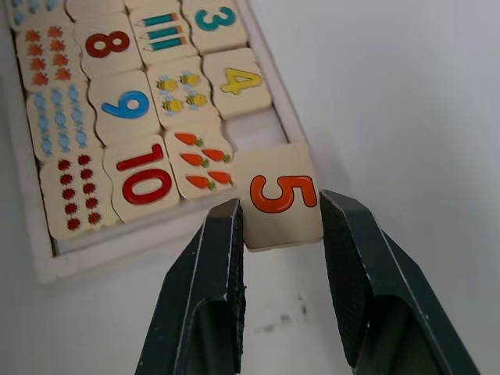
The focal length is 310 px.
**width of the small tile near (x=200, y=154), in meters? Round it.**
0.03

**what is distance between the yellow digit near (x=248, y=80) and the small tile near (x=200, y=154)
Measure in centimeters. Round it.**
5

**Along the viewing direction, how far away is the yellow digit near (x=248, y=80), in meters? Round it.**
0.16

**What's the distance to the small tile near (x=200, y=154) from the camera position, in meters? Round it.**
0.14

